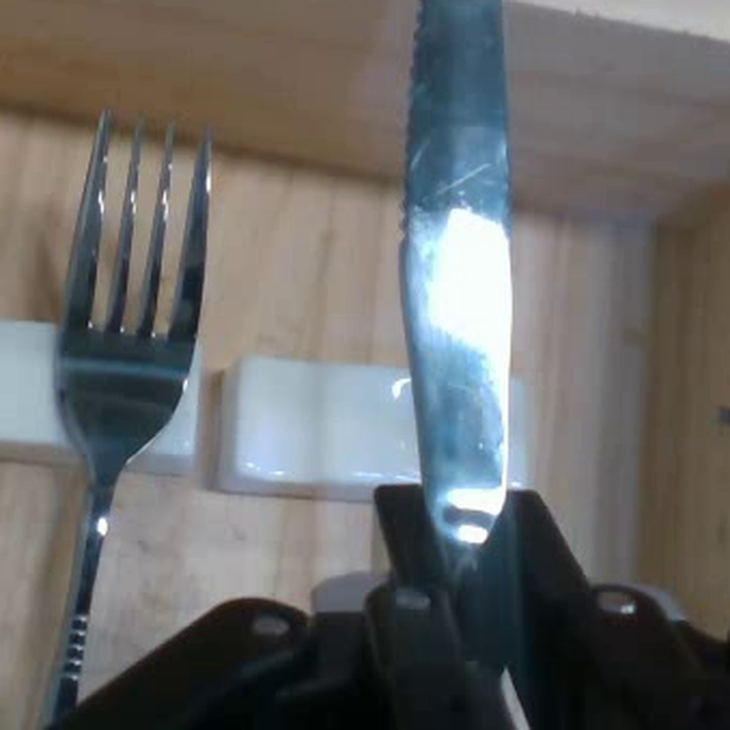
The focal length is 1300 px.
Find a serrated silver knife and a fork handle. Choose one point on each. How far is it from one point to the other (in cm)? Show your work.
Serrated silver knife: pixel (455, 248), depth ≈ 17.1 cm
Fork handle: pixel (74, 653), depth ≈ 30.0 cm
Offset across the image ≈ 10.6 cm
Depth offset = 30.0 - 17.1 = 12.9 cm
Straight-line distance = sqrt(offset across the image^2 + depth offset^2) = sqrt(10.6^2 + 12.9^2) = 16.7 cm
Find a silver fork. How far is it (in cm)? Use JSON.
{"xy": [121, 373], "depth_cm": 31.3}
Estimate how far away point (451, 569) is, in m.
0.162
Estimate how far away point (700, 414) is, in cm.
34.0
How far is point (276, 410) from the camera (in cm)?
32.4
